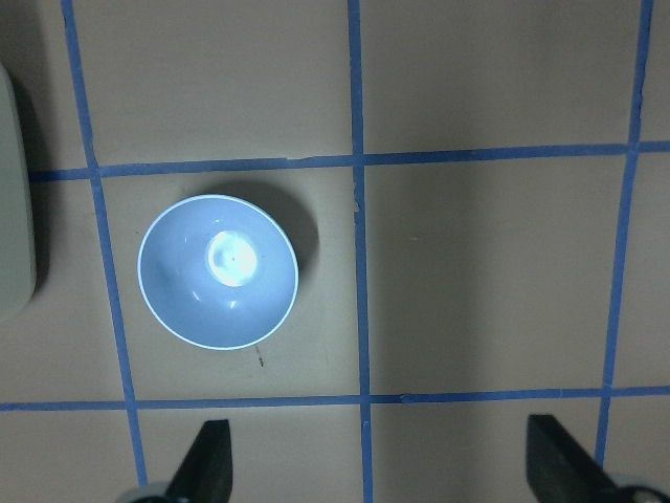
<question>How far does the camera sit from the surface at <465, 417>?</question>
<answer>approximately 49.4 cm</answer>
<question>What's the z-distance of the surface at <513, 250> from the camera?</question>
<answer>approximately 45.0 cm</answer>
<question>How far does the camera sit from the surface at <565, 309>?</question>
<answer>approximately 46.3 cm</answer>
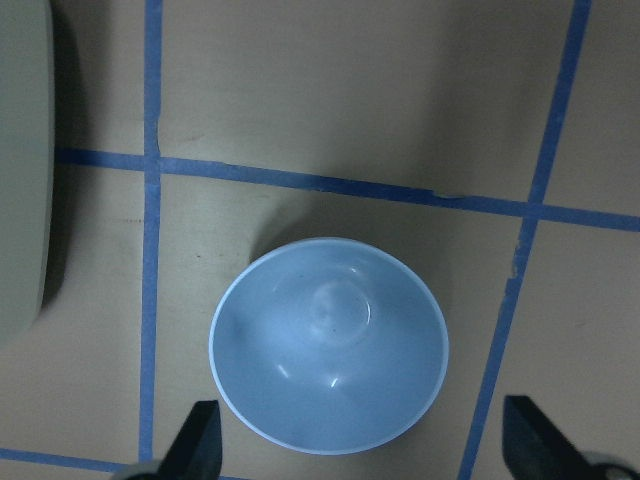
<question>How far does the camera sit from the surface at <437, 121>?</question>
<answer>approximately 27.8 cm</answer>
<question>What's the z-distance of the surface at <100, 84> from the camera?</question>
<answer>approximately 27.5 cm</answer>
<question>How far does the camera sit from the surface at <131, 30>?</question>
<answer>approximately 26.7 cm</answer>
